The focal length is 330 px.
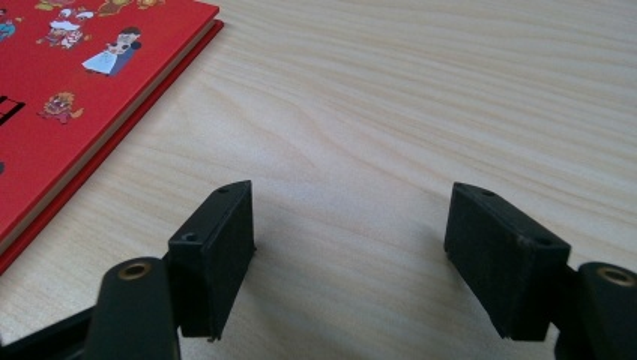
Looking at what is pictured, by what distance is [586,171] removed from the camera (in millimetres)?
121

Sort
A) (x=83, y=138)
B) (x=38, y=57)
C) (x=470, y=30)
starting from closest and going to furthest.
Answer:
(x=83, y=138)
(x=38, y=57)
(x=470, y=30)

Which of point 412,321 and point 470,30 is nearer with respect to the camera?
point 412,321

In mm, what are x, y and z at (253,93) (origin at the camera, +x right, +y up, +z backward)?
(-28, 37, -142)

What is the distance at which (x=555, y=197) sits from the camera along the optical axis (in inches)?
4.55

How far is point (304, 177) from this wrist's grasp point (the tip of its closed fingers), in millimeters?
17

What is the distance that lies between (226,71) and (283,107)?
1.39 inches

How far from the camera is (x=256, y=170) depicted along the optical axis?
0.400 feet

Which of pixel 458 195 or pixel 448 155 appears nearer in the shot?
pixel 458 195

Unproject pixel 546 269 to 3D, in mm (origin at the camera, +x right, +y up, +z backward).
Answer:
(44, -17, -62)

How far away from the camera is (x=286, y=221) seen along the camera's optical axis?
0.111 m

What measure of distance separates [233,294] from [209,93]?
9.5cm

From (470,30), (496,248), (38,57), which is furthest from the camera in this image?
(470,30)

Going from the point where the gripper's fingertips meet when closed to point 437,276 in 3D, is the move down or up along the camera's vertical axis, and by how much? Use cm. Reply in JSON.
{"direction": "down", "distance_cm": 2.4}

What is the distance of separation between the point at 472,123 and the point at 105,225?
14.3cm

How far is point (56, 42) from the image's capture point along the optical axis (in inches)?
5.62

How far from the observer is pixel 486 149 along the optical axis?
0.126 meters

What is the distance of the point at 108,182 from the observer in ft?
0.391

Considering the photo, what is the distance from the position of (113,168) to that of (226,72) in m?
0.063

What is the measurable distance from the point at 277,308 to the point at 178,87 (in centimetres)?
10.4

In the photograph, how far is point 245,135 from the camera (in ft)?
0.427

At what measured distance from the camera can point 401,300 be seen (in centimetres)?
9.8

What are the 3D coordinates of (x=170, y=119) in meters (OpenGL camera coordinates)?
(-0.061, 0.025, -0.135)

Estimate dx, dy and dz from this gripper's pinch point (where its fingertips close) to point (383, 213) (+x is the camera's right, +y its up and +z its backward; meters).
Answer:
(0.014, -0.005, 0.000)

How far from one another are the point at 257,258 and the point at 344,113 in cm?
6.9

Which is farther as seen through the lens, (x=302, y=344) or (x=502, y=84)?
(x=502, y=84)

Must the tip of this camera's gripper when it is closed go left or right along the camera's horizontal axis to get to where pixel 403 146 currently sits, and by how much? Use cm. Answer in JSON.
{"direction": "right", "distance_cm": 2.4}
